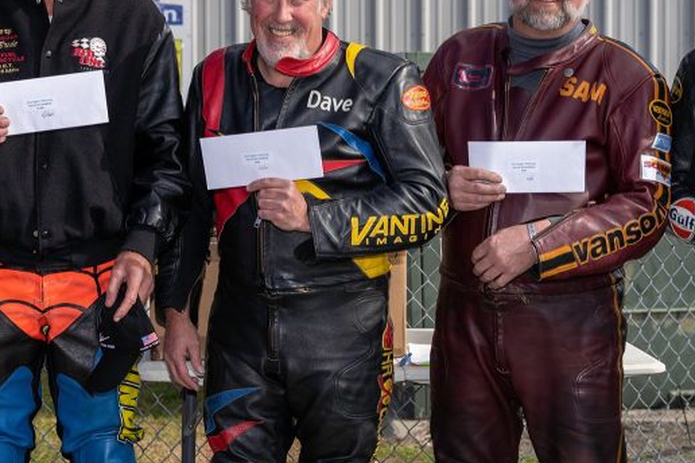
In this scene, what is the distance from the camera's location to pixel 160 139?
126 inches

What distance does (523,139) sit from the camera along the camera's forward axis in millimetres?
3254

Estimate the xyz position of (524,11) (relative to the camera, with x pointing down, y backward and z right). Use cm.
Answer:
(-66, -329, 53)

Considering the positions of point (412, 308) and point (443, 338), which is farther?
point (412, 308)

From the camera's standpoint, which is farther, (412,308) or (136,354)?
(412,308)

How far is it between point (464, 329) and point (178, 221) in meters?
0.90

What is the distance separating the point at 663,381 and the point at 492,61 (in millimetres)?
4284

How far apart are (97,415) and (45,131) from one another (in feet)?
2.69

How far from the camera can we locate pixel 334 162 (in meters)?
3.14

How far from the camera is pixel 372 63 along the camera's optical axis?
126 inches

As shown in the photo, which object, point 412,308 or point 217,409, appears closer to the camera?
point 217,409

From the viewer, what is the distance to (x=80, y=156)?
121 inches

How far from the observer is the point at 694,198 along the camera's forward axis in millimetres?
3382

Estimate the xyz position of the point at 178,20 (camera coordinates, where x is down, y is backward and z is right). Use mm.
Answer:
(-1403, -7229, -1126)

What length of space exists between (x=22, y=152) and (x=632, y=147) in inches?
69.0

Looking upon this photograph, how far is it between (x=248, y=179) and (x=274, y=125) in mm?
172

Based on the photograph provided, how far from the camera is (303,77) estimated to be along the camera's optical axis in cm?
315

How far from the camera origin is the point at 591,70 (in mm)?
3262

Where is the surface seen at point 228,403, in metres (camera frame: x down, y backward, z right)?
(0.48, -3.14, -0.34)

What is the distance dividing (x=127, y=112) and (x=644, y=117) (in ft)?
4.94

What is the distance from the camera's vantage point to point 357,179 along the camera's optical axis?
3180mm
